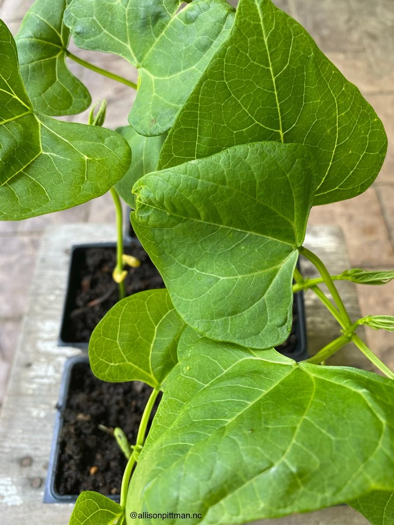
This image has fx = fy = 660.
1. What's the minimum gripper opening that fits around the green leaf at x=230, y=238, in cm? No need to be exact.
7
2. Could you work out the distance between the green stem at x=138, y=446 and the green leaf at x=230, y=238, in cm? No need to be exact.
11
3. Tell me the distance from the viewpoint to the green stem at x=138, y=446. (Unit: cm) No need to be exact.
30
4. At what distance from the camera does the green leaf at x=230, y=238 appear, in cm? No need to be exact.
26
